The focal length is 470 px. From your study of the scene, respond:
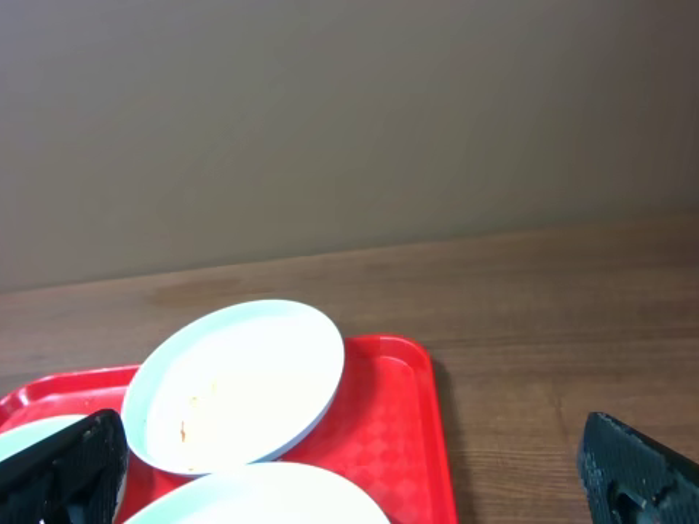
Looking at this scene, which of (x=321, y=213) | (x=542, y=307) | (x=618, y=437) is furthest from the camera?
(x=321, y=213)

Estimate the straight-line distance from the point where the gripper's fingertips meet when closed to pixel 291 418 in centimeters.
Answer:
28.5

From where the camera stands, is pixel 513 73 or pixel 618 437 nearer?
pixel 618 437

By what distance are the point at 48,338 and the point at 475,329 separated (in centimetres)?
50.1

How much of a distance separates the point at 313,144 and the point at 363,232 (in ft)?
0.435

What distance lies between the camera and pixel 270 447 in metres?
0.314

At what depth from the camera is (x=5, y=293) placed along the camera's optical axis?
2.423ft

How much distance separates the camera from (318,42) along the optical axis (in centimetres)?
53.7

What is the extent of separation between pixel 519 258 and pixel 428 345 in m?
0.186

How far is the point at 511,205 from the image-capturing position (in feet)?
1.964

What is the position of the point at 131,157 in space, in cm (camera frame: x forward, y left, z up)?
(62.8, 29.0, 13.9)

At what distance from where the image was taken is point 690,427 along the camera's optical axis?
0.967ft

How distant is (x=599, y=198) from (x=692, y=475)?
589 mm

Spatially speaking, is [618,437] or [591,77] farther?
[591,77]

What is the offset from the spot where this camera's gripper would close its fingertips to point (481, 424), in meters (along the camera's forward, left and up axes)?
(0.234, -0.092, -0.079)

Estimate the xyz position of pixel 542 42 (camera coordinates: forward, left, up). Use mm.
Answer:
(512, -212, 240)

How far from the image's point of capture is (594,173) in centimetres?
56.9

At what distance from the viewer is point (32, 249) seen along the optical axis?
0.713 m

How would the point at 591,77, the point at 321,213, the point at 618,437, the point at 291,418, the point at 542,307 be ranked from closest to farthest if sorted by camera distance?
the point at 618,437 < the point at 291,418 < the point at 542,307 < the point at 591,77 < the point at 321,213

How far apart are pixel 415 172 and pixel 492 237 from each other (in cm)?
12.8

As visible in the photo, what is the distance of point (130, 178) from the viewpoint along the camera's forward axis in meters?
0.642

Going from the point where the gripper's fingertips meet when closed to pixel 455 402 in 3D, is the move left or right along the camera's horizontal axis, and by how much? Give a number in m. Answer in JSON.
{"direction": "right", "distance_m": 0.079}

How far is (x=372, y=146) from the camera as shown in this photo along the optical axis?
1.919ft

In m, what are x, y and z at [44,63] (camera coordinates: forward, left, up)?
(0.584, 0.379, 0.247)

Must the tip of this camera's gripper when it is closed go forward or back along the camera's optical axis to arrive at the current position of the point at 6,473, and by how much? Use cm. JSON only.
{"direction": "back", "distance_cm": 2.9}

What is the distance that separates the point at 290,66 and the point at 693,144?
47.9 cm
